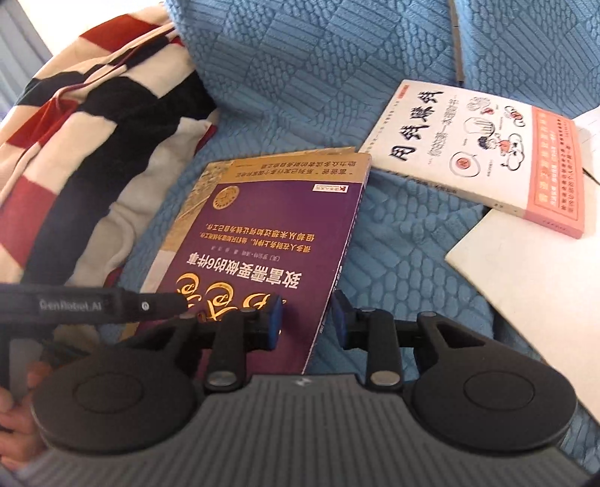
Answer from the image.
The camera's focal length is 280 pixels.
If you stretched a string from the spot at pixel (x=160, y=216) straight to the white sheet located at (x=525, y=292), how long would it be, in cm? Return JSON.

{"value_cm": 34.9}

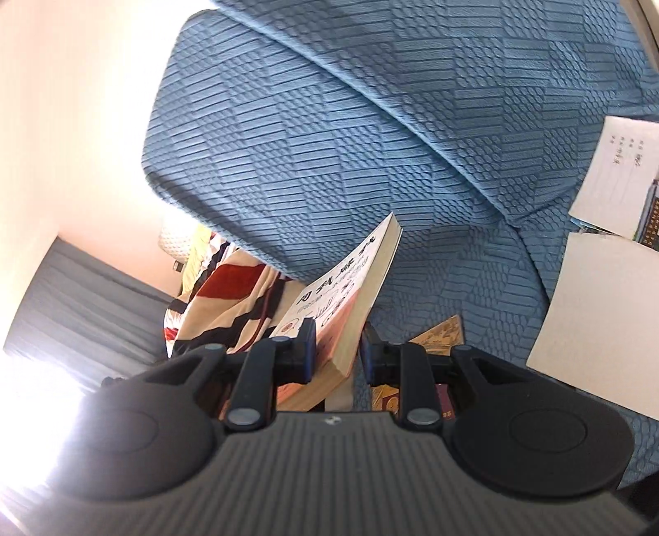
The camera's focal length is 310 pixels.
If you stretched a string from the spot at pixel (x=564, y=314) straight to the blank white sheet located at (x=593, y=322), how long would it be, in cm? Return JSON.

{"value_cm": 3.7}

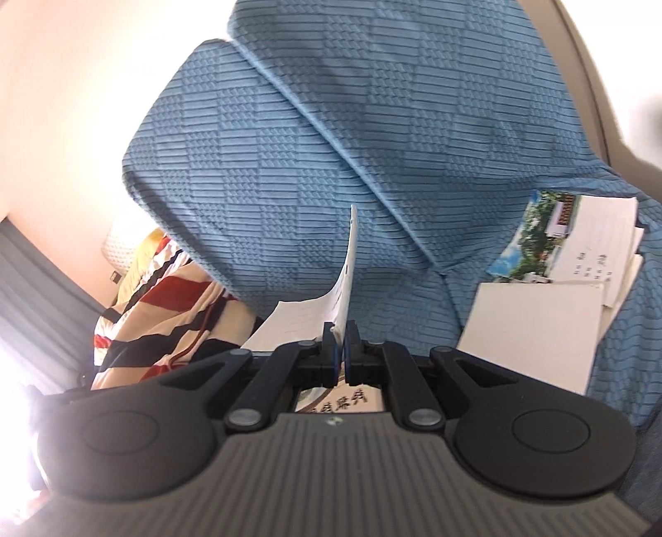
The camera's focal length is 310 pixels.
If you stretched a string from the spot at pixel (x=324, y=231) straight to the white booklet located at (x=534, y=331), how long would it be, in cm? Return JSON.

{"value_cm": 33.7}

